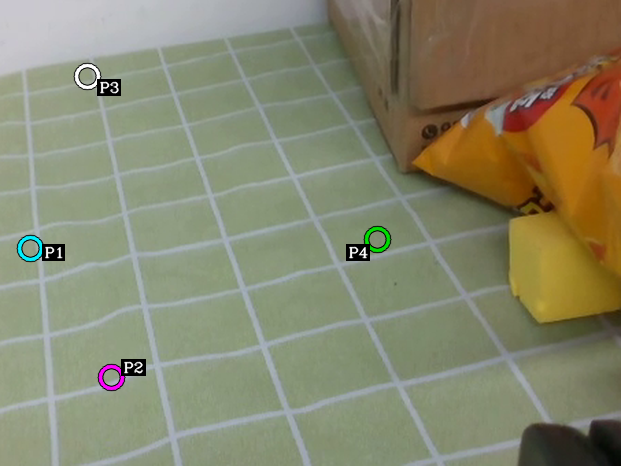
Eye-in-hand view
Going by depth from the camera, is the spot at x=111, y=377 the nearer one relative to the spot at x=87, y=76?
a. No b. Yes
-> b
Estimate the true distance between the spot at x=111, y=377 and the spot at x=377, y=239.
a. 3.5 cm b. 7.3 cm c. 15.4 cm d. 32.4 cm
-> c
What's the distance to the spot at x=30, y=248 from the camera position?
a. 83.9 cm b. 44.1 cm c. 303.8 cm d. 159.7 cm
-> b
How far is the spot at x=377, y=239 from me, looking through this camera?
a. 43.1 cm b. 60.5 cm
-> a
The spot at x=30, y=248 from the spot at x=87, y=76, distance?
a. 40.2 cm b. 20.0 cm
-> b
